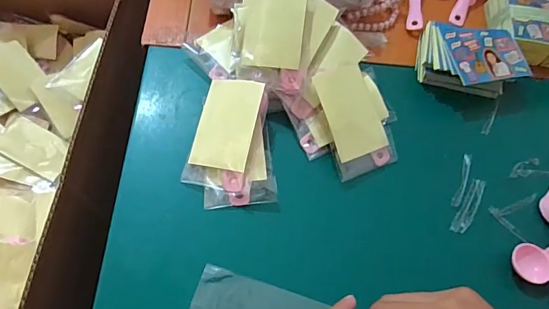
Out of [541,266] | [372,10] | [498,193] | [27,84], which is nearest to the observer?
[541,266]

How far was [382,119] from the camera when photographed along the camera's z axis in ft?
1.43

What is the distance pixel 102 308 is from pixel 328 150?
0.827 feet

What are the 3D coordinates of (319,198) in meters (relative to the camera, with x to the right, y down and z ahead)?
(0.044, 0.044, 0.402)

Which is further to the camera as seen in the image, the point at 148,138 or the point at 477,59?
the point at 477,59

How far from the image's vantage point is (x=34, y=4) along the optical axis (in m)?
0.76

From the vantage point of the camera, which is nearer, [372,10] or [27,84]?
[372,10]

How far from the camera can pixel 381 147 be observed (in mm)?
425

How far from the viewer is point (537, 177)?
440 millimetres

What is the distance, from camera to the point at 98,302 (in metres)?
0.34

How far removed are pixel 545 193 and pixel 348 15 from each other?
11.74 inches

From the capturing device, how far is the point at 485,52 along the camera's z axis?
46.3cm

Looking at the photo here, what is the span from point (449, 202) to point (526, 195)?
0.09 m

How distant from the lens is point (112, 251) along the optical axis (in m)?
0.36

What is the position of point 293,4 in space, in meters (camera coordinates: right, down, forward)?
(0.019, -0.151, 0.410)

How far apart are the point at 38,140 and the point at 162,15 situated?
0.25 metres

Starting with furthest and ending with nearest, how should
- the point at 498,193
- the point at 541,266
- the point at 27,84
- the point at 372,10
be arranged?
the point at 27,84 → the point at 372,10 → the point at 498,193 → the point at 541,266

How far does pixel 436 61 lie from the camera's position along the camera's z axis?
0.46 m

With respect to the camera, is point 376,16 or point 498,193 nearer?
point 498,193

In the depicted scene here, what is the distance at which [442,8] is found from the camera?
0.54m

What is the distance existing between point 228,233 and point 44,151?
0.34 m

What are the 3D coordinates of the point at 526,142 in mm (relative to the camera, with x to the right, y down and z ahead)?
(285, -13, 460)

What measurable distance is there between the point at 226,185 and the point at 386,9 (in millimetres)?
306
